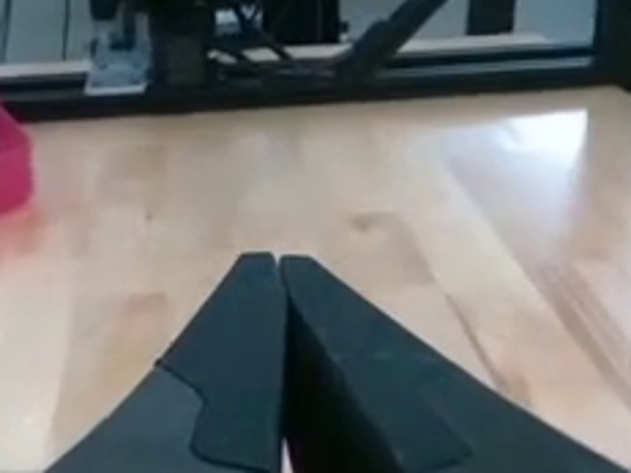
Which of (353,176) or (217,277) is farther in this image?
(353,176)

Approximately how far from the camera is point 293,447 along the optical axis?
9.4 cm

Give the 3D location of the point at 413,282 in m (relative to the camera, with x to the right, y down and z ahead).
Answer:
(0.048, 0.023, 0.468)

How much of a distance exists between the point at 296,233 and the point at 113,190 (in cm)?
13.7

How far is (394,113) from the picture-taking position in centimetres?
69.4

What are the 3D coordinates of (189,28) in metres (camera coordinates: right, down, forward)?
(-0.101, -0.165, 0.687)

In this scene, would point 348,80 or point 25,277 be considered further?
point 348,80

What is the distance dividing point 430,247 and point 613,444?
16.6 cm

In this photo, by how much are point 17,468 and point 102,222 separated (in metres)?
0.215

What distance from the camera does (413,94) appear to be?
72.8 centimetres

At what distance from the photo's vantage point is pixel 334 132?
65.9 cm

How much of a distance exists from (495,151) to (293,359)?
1.816 ft

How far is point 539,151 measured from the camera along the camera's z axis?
622 mm

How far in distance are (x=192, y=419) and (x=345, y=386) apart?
0.015 m

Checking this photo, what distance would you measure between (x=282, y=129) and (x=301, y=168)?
75 millimetres

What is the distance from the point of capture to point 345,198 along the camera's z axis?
56.1cm

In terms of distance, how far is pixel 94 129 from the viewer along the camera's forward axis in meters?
0.673

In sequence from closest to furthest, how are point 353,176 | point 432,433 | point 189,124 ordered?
point 432,433, point 353,176, point 189,124

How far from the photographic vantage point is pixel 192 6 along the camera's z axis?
67.9 cm

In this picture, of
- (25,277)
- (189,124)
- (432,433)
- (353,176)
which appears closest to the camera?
(432,433)

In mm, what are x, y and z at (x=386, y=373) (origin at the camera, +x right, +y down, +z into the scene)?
(6, 11, 77)

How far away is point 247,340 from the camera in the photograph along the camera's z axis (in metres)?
0.082
